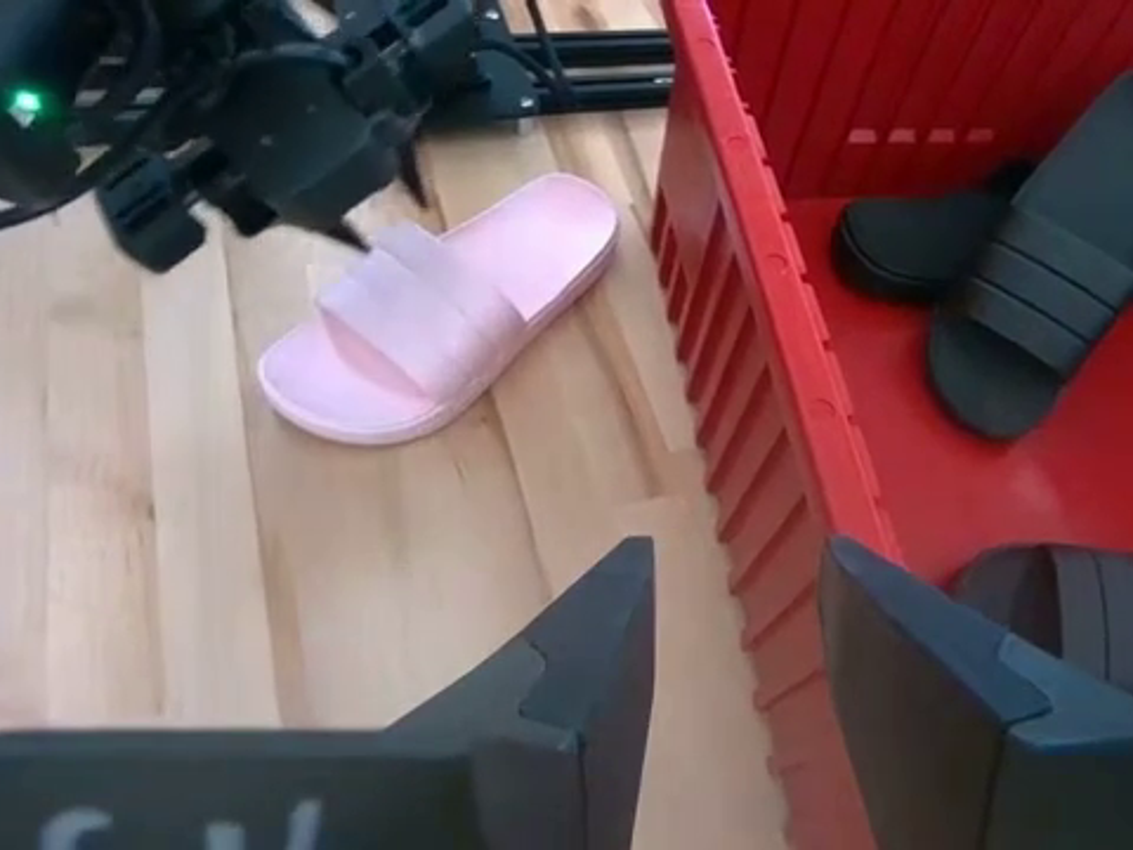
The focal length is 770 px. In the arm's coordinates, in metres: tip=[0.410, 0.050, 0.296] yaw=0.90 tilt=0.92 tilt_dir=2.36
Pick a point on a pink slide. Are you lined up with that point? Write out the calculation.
Pink slide: pixel (440, 305)
Spot straight below the gripper: (605, 798)
Offset right in the picture ≈ -0.111 m
Offset up in the picture ≈ 0.244 m
Picture right, in the arm's axes = (cos(yaw), sin(yaw)) = (cos(0.90), sin(0.90)) = (0.622, 0.783)
Picture up, in the arm's axes = (-sin(yaw), cos(yaw)) = (-0.783, 0.622)
Move = offset right × picture right + offset up × picture up = -0.111 × (0.622, 0.783) + 0.244 × (-0.783, 0.622) = (-0.260, 0.065) m
Target = tip + move = (0.410, 0.050) + (-0.260, 0.065) = (0.150, 0.115) m
Length of the move = √((-0.260)² + 0.065²) = 0.268 m
Lined up (within 0.02 m)? 0.268 ≥ 0.02, so no
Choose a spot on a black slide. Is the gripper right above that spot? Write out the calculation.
Black slide: pixel (1053, 282)
Spot straight below the gripper: (605, 798)
Offset right in the picture ≈ 0.249 m
Offset up in the picture ≈ 0.278 m
Picture right, in the arm's axes = (cos(yaw), sin(yaw)) = (cos(0.90), sin(0.90)) = (0.622, 0.783)
Picture up, in the arm's axes = (-sin(yaw), cos(yaw)) = (-0.783, 0.622)
Move = offset right × picture right + offset up × picture up = 0.249 × (0.622, 0.783) + 0.278 × (-0.783, 0.622) = (-0.063, 0.368) m
Target = tip + move = (0.410, 0.050) + (-0.063, 0.368) = (0.347, 0.418) m
Length of the move = √((-0.063)² + 0.368²) = 0.373 m
Lined up (within 0.02 m)? 0.373 ≥ 0.02, so no
